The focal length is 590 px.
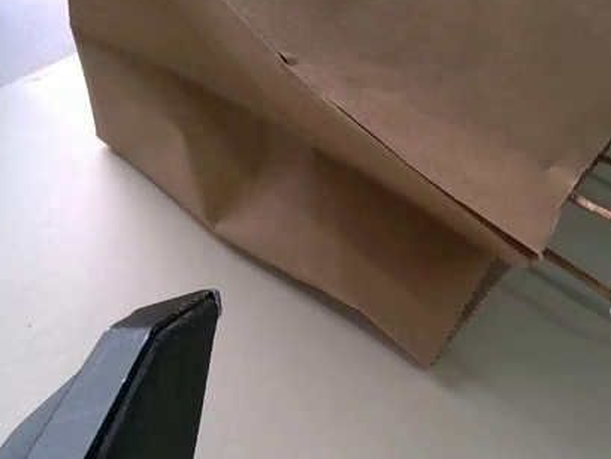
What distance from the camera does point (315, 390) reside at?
181mm

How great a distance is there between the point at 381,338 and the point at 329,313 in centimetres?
2.0

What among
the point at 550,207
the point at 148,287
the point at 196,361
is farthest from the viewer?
the point at 148,287

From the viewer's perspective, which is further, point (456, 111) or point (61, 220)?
point (61, 220)

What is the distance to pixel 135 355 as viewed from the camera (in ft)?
0.245

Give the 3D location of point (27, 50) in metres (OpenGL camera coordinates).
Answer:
(-0.118, 0.076, -0.273)

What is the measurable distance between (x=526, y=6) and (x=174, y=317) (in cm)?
16.7

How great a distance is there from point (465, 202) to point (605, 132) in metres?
0.074

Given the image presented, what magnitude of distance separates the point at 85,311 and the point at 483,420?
132 millimetres

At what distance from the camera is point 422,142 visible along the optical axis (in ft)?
0.502

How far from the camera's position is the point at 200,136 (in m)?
0.202

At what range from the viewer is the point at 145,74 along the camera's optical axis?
20.4 cm

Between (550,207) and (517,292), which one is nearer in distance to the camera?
(550,207)

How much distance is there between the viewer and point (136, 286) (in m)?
0.204

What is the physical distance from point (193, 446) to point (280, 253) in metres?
0.117

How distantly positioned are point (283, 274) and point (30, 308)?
81mm

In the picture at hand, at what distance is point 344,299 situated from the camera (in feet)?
0.640

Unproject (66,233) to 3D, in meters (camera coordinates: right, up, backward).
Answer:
(-0.083, -0.002, -0.216)

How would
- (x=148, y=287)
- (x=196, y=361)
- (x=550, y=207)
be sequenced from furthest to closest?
(x=148, y=287) → (x=550, y=207) → (x=196, y=361)

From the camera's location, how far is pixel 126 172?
0.776 ft

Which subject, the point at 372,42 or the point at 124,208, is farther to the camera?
the point at 124,208

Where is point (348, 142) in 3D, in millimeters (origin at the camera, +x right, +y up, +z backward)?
(12, 22, -157)

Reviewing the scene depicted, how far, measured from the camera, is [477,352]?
19.4 cm
